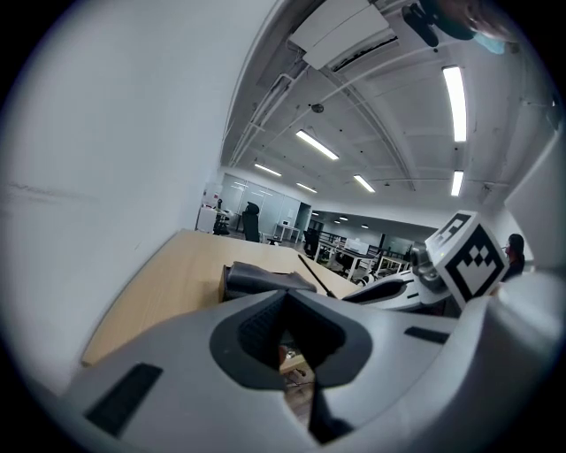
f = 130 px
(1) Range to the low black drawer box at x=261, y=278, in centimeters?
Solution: 35.2
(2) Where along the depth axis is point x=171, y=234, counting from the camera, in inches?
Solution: 26.4
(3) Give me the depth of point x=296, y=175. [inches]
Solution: 183.1
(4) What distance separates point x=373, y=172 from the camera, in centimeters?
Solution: 361.9
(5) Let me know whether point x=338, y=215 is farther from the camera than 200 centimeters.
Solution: yes
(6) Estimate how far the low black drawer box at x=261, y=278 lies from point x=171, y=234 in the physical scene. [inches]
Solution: 27.8
